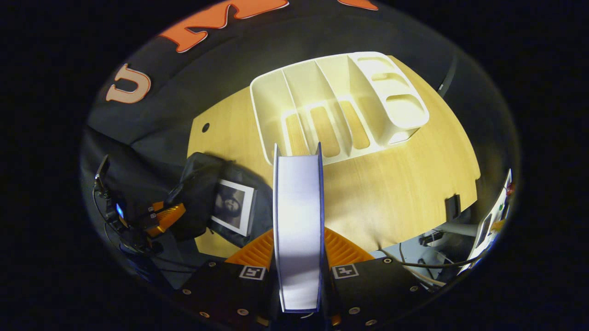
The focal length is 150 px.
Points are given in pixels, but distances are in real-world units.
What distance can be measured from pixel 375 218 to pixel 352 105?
36.0 centimetres

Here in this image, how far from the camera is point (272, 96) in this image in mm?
350

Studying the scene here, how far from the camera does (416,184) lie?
0.284 meters

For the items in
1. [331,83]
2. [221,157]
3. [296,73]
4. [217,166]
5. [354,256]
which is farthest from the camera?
[221,157]

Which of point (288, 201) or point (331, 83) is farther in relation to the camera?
point (331, 83)

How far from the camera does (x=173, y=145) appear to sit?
0.734 metres

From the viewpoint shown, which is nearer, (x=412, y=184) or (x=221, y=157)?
(x=412, y=184)

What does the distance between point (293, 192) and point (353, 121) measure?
351 millimetres

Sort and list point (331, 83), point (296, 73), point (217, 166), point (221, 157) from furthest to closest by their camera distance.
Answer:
point (221, 157), point (217, 166), point (331, 83), point (296, 73)

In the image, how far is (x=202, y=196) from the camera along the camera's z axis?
1.172 feet

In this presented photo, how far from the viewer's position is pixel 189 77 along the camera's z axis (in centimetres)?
34.2

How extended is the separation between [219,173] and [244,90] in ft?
1.424

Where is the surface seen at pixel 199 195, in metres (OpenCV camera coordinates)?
(-0.266, 0.080, 0.343)

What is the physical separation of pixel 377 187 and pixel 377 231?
12.7 cm

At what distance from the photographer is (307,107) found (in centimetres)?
41.8

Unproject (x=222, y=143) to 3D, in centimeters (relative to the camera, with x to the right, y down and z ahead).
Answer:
(-28.7, -11.5, 52.1)

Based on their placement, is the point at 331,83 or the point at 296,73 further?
the point at 331,83

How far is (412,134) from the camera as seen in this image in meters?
0.281

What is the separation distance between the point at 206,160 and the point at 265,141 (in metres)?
0.293

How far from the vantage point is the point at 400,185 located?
300mm

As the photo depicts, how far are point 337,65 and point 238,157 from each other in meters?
0.435

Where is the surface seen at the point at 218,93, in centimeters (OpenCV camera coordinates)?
(-35.0, -39.3, 52.5)

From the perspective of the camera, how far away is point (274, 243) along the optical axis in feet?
0.337
